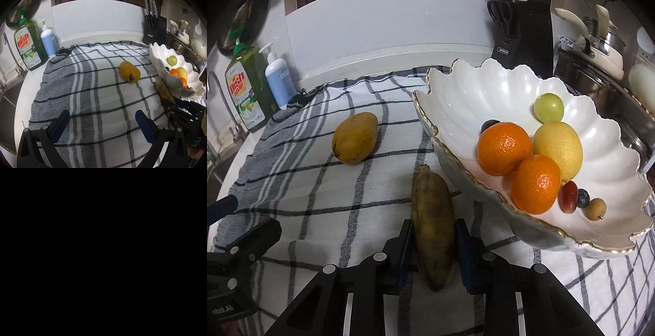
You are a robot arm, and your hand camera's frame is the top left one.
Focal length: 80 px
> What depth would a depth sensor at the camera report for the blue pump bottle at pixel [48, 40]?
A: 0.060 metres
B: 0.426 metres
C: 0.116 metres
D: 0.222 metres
D: 0.222 metres
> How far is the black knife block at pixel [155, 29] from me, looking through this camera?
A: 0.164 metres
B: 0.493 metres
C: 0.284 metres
C: 0.284 metres
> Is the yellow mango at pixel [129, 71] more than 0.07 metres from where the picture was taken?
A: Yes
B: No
A: Yes
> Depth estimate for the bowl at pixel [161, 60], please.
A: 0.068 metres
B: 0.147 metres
B: 0.147 metres
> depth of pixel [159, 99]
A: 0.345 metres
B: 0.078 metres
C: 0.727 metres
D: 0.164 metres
D: 0.164 metres
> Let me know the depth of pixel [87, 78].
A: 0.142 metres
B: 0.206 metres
B: 0.206 metres
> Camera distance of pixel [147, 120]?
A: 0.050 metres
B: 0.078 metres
B: 0.078 metres
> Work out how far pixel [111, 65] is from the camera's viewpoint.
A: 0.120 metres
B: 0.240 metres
B: 0.240 metres
